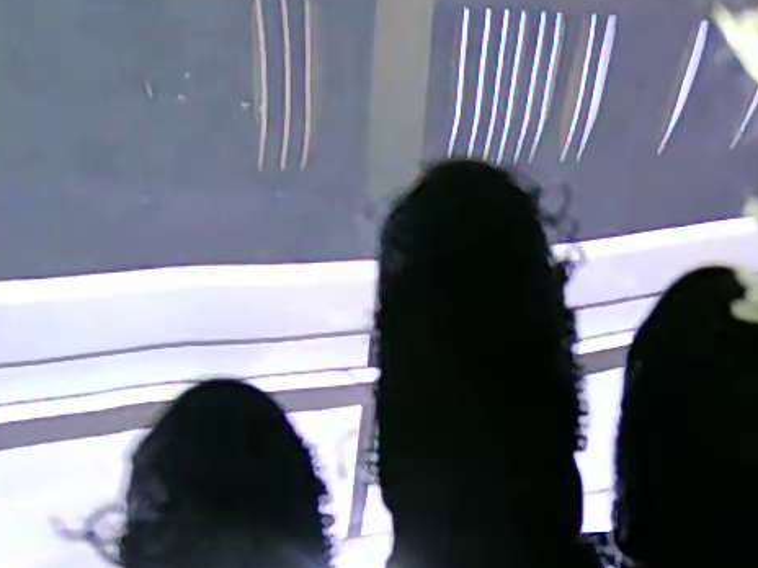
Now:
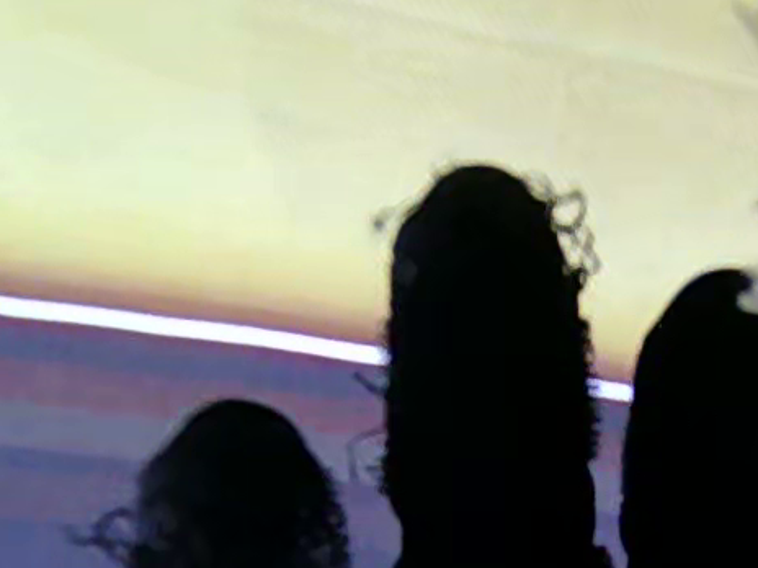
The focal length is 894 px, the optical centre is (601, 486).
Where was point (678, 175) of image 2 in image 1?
out of view
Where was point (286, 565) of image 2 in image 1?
on the gripper
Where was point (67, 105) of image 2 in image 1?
out of view
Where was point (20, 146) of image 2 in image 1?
out of view
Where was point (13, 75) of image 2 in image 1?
out of view
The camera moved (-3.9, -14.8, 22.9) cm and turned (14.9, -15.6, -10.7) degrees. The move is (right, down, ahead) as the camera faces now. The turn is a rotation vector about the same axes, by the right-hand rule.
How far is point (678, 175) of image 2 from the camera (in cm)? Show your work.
Same point in image 1: out of view, so can't triangulate
Estimated depth ≈ 17.5 cm
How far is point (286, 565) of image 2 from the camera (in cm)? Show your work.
Same point in image 1: it moves with the camera, so can't triangulate
Estimated depth ≈ 9.2 cm
